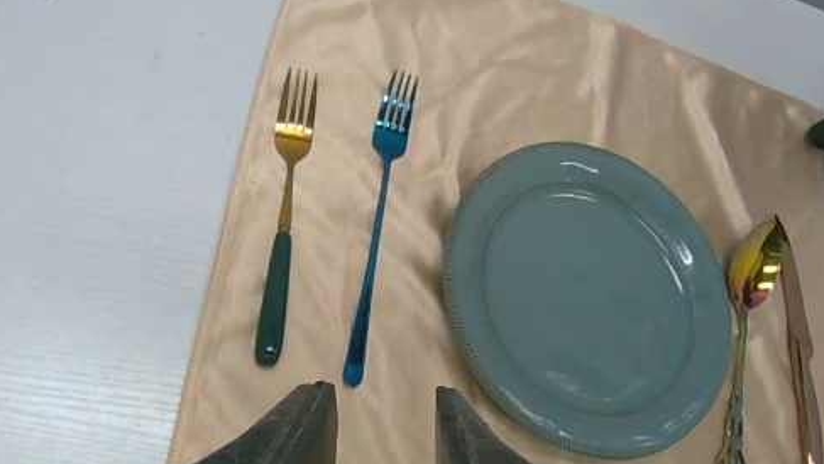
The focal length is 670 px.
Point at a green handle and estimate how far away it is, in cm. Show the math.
Position in the image: (274, 298)
Opposite edges: (265, 366), (284, 232)
Apparent size = sqrt((284 - 265)**2 + (366 - 232)**2) = 135 px
True size ~ 8.1 cm
Distance from the camera = focal length * true size / apparent size = 670 * 8.1 / 135 = 40.2 cm
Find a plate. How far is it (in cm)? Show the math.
Position in the image: (584, 283)
Opposite edges: (474, 187), (702, 416)
Apparent size = sqrt((702 - 474)**2 + (416 - 187)**2) = 323 px
True size ~ 21.5 cm
Distance from the camera = focal length * true size / apparent size = 670 * 21.5 / 323 = 44.6 cm
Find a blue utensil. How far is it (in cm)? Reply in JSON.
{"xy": [395, 109], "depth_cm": 44.4}
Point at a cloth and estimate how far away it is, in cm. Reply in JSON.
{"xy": [520, 66], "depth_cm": 49.8}
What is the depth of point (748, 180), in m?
0.54
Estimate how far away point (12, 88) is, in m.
0.38
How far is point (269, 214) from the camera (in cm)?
39.8
